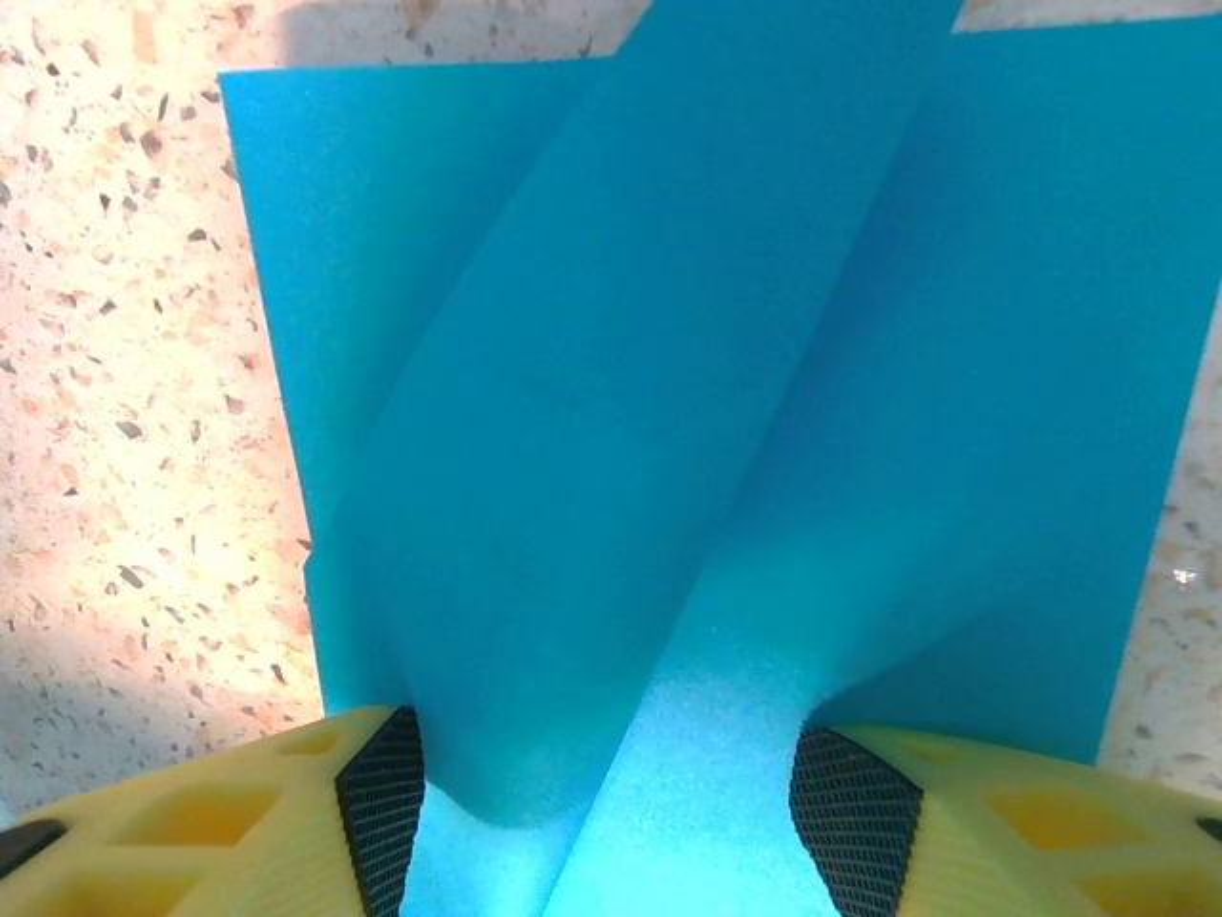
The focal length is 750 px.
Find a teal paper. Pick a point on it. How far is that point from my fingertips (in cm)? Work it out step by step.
Where the fingertips would meet: pixel (624, 744), depth ~ 9.3 cm
Teal paper: pixel (596, 463), depth ~ 7.9 cm
Forward = object depth - fingertip depth = 7.9 - 9.3 = -1.4 cm
Right of the fingertips ~ -0.3 cm
Down from the fingertips ~ -3.5 cm
Distance = sqrt(forward**2 + right**2 + down**2) = sqrt((-1.4)**2 + (-0.3)**2 + (-3.5)**2) = 3.8 cm
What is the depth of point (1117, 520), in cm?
6.9
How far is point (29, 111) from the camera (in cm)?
9.4
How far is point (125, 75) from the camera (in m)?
0.088
